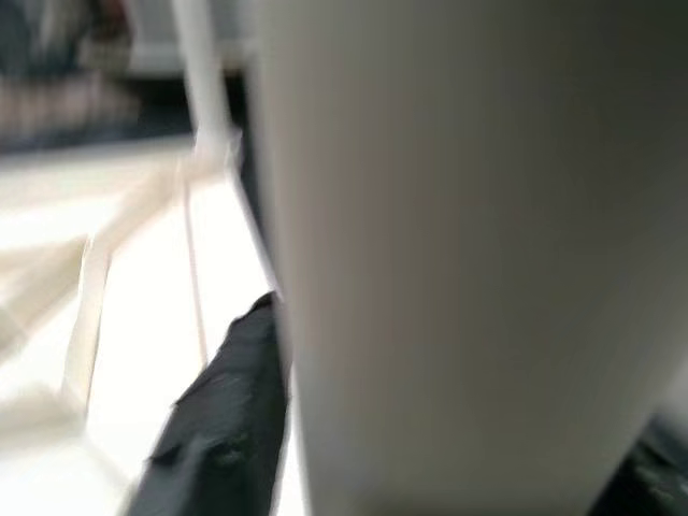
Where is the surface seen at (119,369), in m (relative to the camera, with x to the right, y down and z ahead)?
(-0.121, 0.062, 0.236)

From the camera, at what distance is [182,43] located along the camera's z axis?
440 millimetres

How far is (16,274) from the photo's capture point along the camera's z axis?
288mm

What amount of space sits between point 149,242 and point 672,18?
13.41 inches

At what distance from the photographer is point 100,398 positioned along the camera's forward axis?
0.736 feet

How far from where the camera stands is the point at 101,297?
0.28 meters

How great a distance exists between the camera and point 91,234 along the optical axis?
1.086 feet

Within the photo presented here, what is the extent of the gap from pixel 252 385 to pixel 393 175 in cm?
4.2

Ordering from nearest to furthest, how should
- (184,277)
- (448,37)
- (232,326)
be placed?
1. (448,37)
2. (232,326)
3. (184,277)

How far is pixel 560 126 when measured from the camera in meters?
0.04

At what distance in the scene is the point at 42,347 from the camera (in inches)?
9.52

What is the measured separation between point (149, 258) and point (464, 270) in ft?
1.01

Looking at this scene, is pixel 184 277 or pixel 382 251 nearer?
pixel 382 251

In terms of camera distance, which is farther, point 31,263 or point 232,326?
point 31,263

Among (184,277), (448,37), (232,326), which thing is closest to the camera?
(448,37)

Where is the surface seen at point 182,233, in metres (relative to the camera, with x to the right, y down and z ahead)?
(-0.123, -0.016, 0.333)

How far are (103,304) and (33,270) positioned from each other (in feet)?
0.21

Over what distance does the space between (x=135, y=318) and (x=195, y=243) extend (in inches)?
2.70

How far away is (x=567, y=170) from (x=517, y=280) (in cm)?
1.1

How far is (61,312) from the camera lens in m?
0.26

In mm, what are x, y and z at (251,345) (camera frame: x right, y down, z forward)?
(-16, 16, 75)

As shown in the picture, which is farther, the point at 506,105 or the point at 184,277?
the point at 184,277

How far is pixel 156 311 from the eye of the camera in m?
0.27
